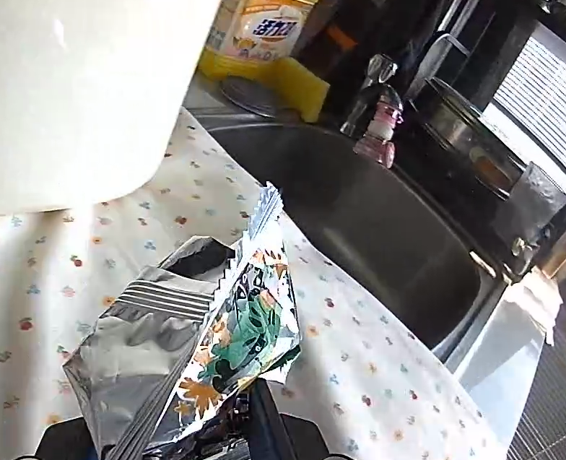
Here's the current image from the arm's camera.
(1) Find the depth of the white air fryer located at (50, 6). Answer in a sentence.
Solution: The depth of the white air fryer located at (50, 6) is 166 mm.
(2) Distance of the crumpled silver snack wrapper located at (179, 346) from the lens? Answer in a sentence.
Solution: Relative to the camera, the crumpled silver snack wrapper located at (179, 346) sits at a depth of 75 mm.
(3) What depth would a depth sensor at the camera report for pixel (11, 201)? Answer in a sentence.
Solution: The distance between the camera and pixel (11, 201) comes out to 227 mm.
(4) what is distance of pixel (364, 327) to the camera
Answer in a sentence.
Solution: From where the picture was taken, pixel (364, 327) is about 306 mm away.
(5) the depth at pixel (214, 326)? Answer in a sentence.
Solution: Looking through the camera, pixel (214, 326) is about 85 mm away.
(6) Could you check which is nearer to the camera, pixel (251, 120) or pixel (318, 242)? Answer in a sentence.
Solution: Between pixel (251, 120) and pixel (318, 242), the one more in the foreground is pixel (251, 120).
